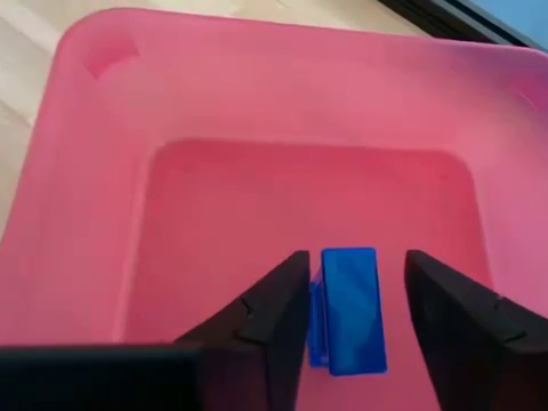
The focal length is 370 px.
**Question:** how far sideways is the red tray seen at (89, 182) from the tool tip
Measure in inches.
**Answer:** 3.7 in left.

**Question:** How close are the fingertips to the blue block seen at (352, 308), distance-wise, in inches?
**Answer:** About 0.5 in.

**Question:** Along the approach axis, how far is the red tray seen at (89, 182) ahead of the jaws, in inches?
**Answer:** About 1.1 in.

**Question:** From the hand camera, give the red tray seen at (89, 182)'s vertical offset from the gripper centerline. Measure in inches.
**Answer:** 0.7 in up.

